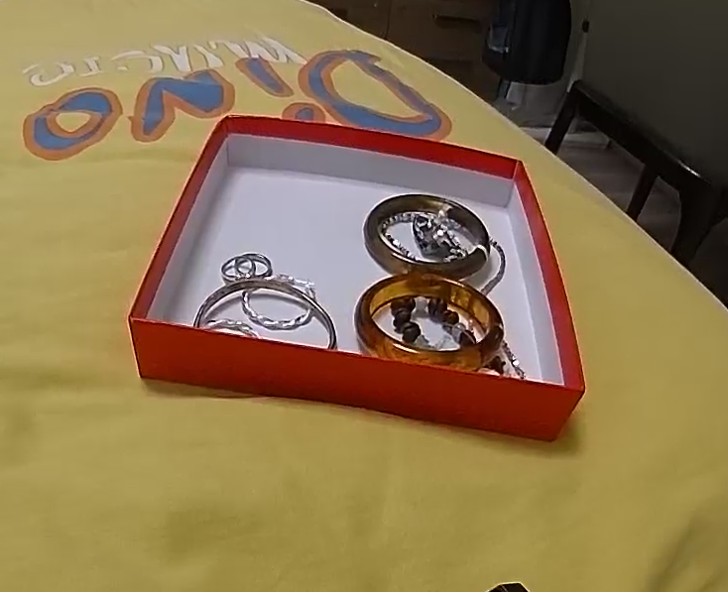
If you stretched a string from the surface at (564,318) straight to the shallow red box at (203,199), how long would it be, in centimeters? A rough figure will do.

22

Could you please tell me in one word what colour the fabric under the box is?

Yellow

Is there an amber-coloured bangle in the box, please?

Yes, there is.

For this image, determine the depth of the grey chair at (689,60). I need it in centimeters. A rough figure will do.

85

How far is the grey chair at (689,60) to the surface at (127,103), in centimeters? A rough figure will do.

86

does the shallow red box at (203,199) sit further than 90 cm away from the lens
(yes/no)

No.

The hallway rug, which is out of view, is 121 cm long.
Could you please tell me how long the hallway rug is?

The hallway rug is 121 cm long.

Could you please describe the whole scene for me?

An open red box with a white interior sits on yellow fabric printed with large blue and orange letters. Inside it are several pieces of jewellery, including silver-coloured rings and bangles, an amber bangle, a darker bangle and some beads. A dark piece of furniture with legs stands in the background on the right.

